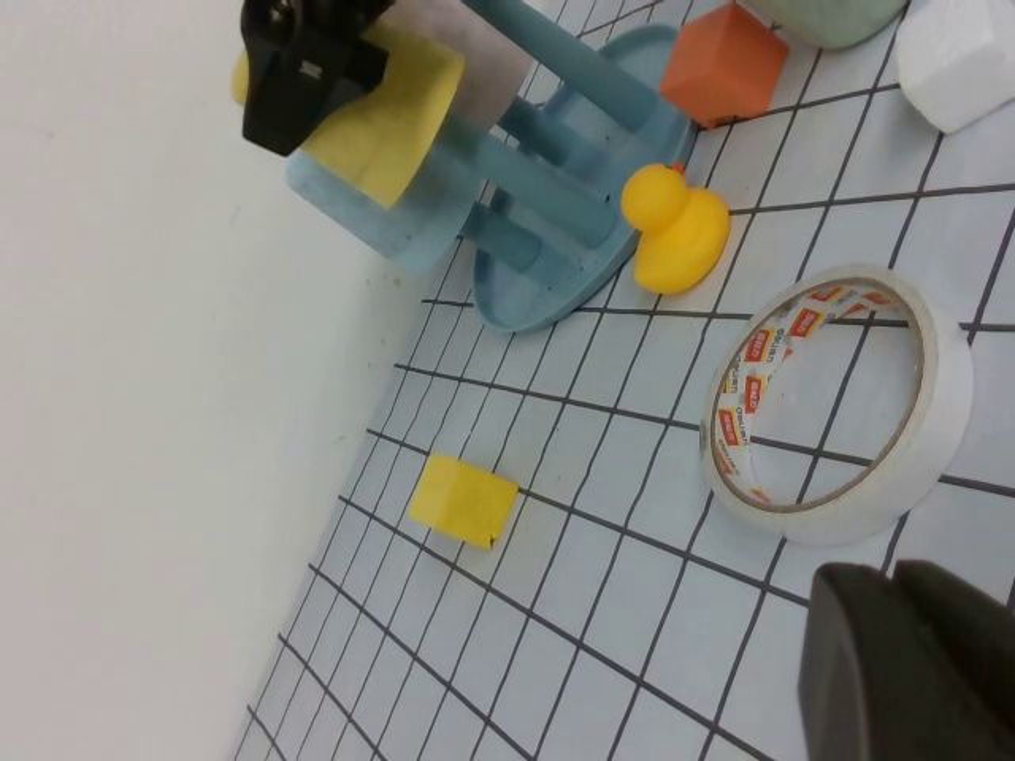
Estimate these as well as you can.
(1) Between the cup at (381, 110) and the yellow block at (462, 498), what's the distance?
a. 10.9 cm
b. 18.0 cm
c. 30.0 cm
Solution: b
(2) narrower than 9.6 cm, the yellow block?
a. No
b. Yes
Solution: b
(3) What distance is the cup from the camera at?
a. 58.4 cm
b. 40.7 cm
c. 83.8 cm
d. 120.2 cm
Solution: b
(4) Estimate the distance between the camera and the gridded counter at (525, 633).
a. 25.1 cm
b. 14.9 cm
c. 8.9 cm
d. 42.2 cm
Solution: d
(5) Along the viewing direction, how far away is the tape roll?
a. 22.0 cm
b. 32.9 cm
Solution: b
